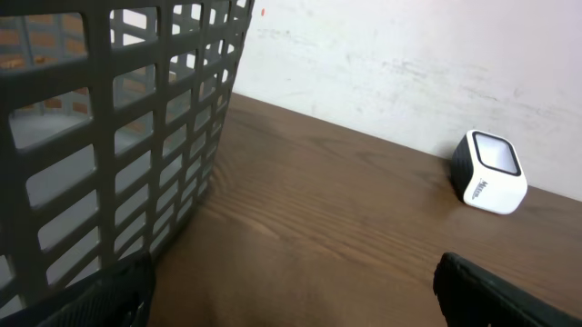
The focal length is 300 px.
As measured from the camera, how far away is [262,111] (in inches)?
23.01

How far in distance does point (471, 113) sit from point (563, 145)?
0.179 meters

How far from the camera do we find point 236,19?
20.9 cm

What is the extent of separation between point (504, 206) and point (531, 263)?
0.095m

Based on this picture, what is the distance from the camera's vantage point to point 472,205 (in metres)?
0.469

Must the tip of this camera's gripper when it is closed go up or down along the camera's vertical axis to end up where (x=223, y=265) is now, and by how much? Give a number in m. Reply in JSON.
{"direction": "down", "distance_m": 0.063}

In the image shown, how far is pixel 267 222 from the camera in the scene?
0.340 m

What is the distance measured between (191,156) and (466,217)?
41.4 centimetres

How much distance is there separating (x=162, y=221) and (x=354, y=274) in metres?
0.197

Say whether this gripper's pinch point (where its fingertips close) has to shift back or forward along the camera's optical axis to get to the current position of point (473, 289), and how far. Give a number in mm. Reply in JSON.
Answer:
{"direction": "back", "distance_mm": 20}

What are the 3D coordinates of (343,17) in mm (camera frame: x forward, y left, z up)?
(519, -88, 259)

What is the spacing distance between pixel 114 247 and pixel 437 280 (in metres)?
0.155

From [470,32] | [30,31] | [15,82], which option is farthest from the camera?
[470,32]

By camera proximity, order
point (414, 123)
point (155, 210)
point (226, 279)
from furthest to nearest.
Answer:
point (414, 123)
point (226, 279)
point (155, 210)

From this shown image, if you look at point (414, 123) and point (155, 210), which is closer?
point (155, 210)

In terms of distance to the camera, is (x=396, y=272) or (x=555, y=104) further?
(x=555, y=104)

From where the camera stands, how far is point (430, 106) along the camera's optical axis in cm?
56.0

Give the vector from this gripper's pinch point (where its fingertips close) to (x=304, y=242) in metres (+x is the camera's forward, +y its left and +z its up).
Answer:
(0.233, -0.013, -0.054)

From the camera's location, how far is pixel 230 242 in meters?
0.304

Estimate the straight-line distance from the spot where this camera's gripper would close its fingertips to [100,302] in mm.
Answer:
52

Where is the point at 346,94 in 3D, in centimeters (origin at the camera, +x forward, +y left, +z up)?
(58.3, -10.6, 13.7)

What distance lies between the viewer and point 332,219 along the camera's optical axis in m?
0.370

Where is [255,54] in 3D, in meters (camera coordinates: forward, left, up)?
(0.584, 0.076, 0.216)

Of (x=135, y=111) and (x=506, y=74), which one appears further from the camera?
(x=506, y=74)

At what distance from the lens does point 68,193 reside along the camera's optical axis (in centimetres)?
10.8

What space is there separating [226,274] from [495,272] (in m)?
0.325

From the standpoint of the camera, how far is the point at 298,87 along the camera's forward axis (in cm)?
59.6
